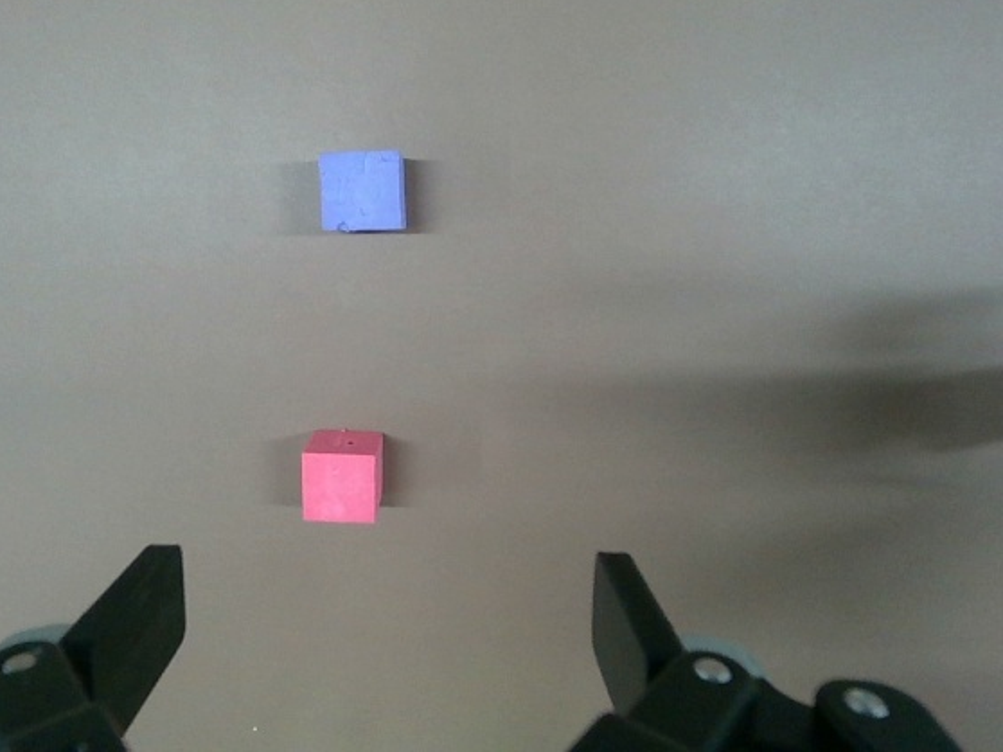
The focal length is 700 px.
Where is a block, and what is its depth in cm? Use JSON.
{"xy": [342, 463], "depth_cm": 56.4}
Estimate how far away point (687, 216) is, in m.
0.584
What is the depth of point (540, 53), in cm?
56.6
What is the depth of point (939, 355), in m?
0.597
